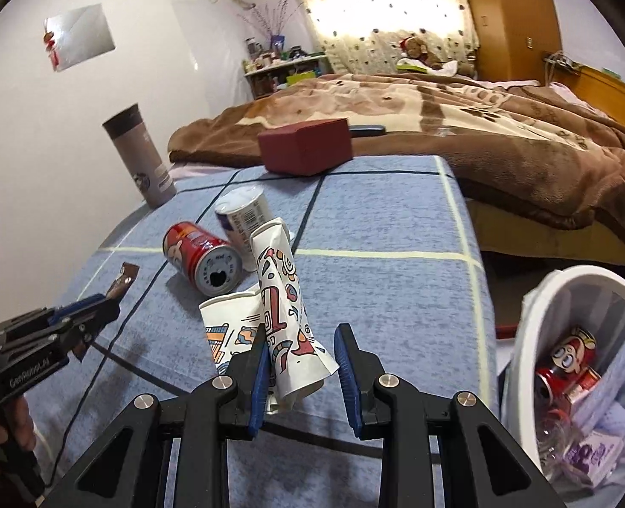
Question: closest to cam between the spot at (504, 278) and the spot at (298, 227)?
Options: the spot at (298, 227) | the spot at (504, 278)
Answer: the spot at (298, 227)

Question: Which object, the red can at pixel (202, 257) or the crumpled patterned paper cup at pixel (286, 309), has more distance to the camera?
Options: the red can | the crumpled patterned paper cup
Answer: the red can

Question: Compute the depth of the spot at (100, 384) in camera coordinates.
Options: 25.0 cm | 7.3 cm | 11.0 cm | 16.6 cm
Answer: 16.6 cm

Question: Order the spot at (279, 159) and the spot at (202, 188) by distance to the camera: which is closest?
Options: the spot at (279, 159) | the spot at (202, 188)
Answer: the spot at (279, 159)

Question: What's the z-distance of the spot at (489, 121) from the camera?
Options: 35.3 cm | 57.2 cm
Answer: 57.2 cm

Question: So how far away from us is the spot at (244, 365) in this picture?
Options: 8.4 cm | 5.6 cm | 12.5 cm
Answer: 8.4 cm

